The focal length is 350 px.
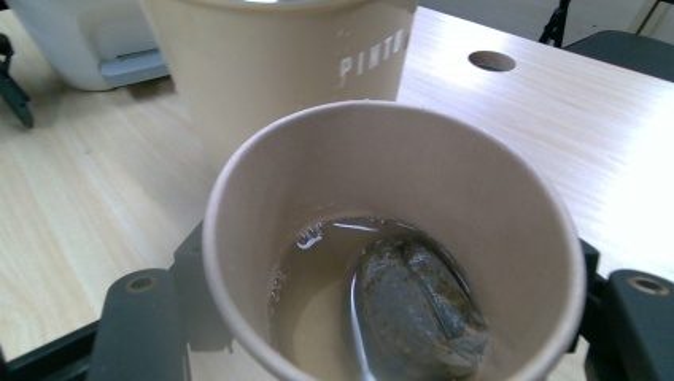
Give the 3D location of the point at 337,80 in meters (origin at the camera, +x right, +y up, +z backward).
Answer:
(0.001, 0.051, -0.162)

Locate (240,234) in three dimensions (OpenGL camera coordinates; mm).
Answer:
(-23, -11, -84)

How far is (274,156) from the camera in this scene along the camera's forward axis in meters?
0.092

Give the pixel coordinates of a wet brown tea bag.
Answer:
(414, 305)

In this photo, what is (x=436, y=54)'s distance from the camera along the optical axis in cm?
38.3

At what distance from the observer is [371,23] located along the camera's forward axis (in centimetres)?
15.2

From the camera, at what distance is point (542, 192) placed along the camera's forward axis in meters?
0.077

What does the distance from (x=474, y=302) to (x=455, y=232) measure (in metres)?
0.023

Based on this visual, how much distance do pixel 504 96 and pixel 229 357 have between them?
1.029 feet

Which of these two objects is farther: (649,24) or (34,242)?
(649,24)

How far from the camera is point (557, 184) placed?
0.243m

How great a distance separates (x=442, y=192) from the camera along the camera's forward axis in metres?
0.114

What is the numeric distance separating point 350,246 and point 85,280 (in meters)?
0.154

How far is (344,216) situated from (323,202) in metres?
0.016

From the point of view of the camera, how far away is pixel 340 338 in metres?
0.129

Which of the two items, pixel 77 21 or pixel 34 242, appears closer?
pixel 34 242

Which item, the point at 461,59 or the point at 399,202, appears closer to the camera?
the point at 399,202

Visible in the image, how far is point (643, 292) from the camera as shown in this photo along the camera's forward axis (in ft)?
0.205

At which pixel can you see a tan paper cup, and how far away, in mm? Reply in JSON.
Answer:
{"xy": [395, 173], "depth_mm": 122}
